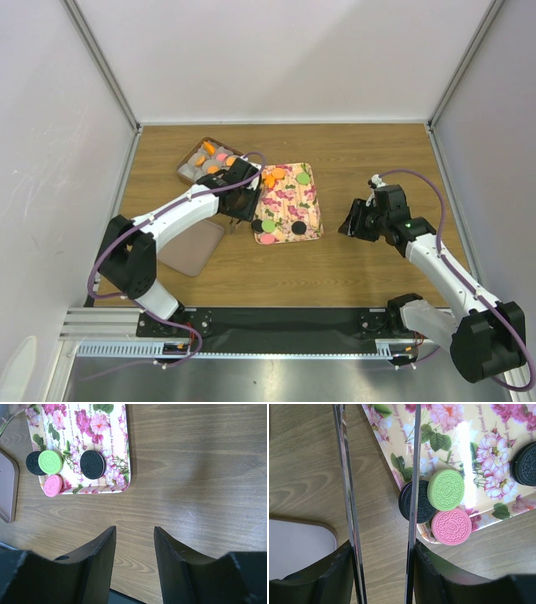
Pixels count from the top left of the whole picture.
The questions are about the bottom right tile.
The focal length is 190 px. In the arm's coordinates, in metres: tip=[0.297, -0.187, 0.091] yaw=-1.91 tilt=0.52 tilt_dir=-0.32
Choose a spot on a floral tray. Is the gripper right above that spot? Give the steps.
Floral tray: at (468, 442)
Where the gripper would land: (384, 510)
Error right in the image ≈ 0.089 m
Error up in the image ≈ 0.077 m
Image right, in the arm's axes = (cos(yaw), sin(yaw)) = (cos(-1.91), sin(-1.91)) = (-0.333, -0.943)
Image up, in the arm's axes = (-sin(yaw), cos(yaw)) = (0.943, -0.333)
Move = error right × image right + error up × image up = 0.089 × (-0.333, -0.943) + 0.077 × (0.943, -0.333) = (0.043, -0.110) m
Goal = tip + move = (0.297, -0.187) + (0.043, -0.110) = (0.340, -0.297) m
Length of the move = √(0.043² + (-0.110)²) = 0.118 m
Lined up (within 0.02 m)? 0.118 ≥ 0.02, so no
